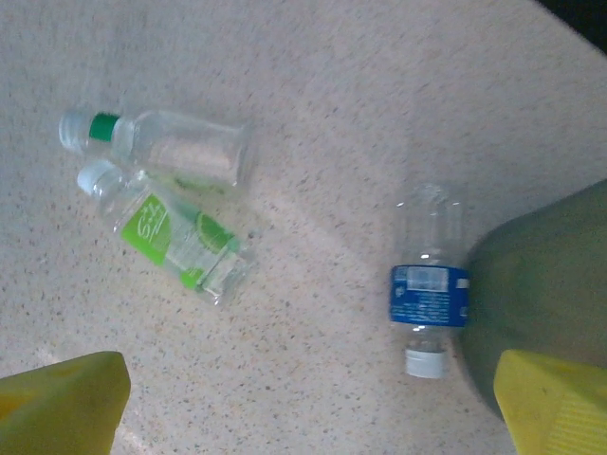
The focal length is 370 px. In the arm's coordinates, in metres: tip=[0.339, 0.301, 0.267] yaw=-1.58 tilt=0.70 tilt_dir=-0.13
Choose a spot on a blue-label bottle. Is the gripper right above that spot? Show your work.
Blue-label bottle: pixel (429, 284)
Spot straight below the gripper: (281, 333)
Offset right in the image: about 0.114 m
Offset up in the image: about 0.038 m
Image right, in the arm's axes = (cos(yaw), sin(yaw)) = (cos(-1.58), sin(-1.58)) = (-0.009, -1.000)
Image up, in the arm's axes = (-sin(yaw), cos(yaw)) = (1.000, -0.009)
Move = offset right * image right + offset up * image up = 0.114 * (-0.009, -1.000) + 0.038 * (1.000, -0.009) = (0.037, -0.114) m
Target = tip + move = (0.339, 0.301) + (0.037, -0.114) = (0.376, 0.187) m
Length of the move = sqrt(0.037^2 + (-0.114)^2) = 0.120 m
Lined up (within 0.02 m)? 0.120 >= 0.02, so no
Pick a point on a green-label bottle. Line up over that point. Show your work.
Green-label bottle: pixel (175, 242)
Spot straight below the gripper: (281, 333)
Offset right in the image: about -0.083 m
Offset up in the image: about 0.071 m
Image right, in the arm's axes = (cos(yaw), sin(yaw)) = (cos(-1.58), sin(-1.58)) = (-0.009, -1.000)
Image up, in the arm's axes = (-sin(yaw), cos(yaw)) = (1.000, -0.009)
Move = offset right * image right + offset up * image up = -0.083 * (-0.009, -1.000) + 0.071 * (1.000, -0.009) = (0.072, 0.082) m
Target = tip + move = (0.339, 0.301) + (0.072, 0.082) = (0.411, 0.383) m
Length of the move = sqrt(0.072^2 + 0.082^2) = 0.109 m
Lined up before moving (within 0.02 m)? 0.109 >= 0.02, so no
